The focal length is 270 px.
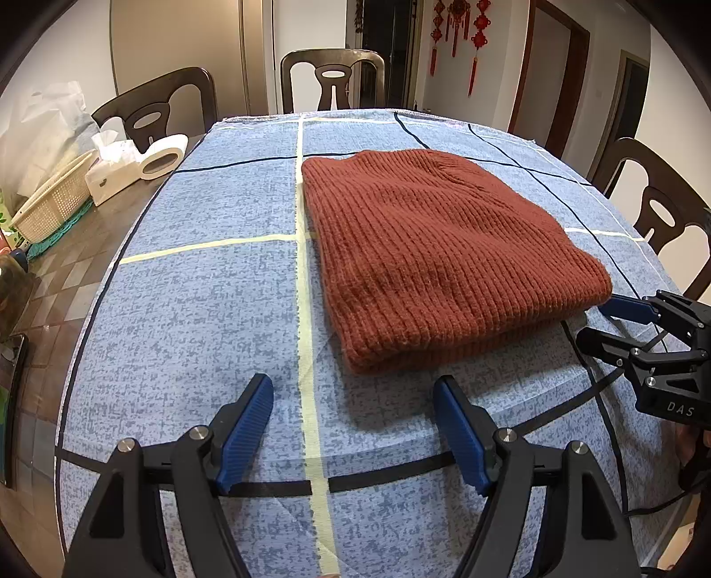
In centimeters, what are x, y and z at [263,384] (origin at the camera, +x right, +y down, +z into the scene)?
(-3.6, 3.2, 10.5)

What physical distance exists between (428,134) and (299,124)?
208 mm

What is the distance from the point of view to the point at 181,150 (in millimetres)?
292

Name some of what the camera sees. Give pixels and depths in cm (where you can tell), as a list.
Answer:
- rust-red ribbed knit sweater (440,253): 11.9 cm
- blue checked tablecloth (200,311): 14.0 cm
- tissue box (111,174)
- woven basket (53,199)
- paper roll (164,156): 28.8 cm

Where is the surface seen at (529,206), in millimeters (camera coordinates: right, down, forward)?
(140, -78, 172)

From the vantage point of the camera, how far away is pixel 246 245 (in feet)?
0.574

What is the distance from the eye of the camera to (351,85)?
234.9 centimetres

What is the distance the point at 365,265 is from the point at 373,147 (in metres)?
0.261

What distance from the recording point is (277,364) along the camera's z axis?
124 mm

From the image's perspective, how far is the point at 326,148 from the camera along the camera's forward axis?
11.69 inches

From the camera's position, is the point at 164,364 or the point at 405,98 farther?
the point at 405,98

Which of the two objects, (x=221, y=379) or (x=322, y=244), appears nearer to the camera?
(x=221, y=379)

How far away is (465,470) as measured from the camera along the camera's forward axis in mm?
70

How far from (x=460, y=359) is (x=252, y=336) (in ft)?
0.343

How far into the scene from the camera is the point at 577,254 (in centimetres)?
13.3

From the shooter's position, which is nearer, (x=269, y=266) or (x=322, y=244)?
(x=322, y=244)

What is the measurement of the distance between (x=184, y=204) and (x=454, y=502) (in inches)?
11.71

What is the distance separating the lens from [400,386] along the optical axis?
0.120 m
